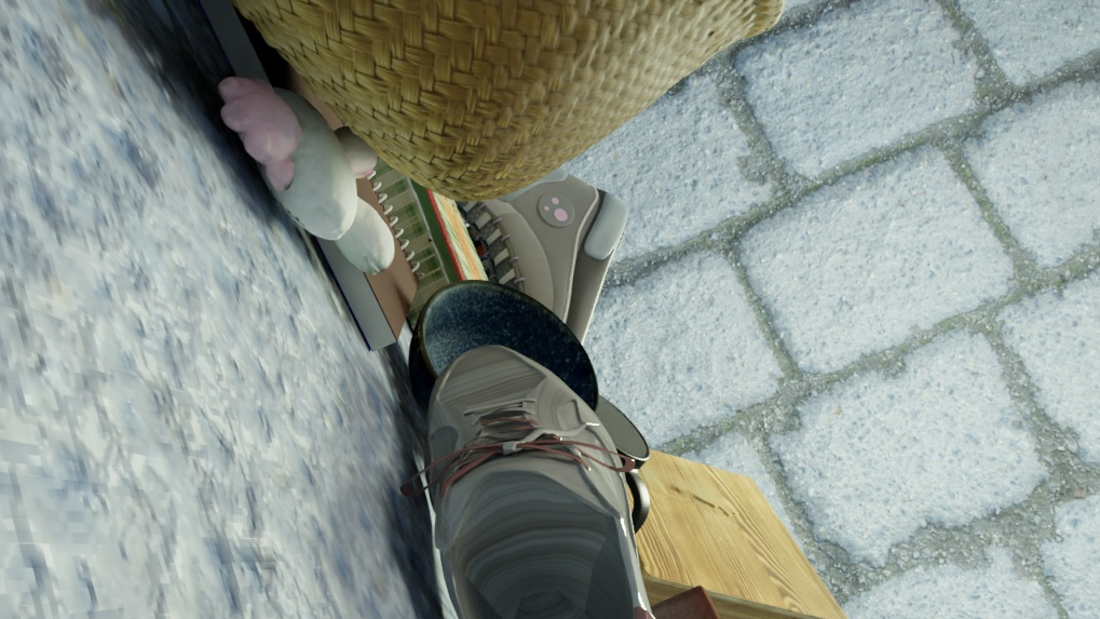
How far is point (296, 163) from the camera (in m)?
0.41
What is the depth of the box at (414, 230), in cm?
72.9
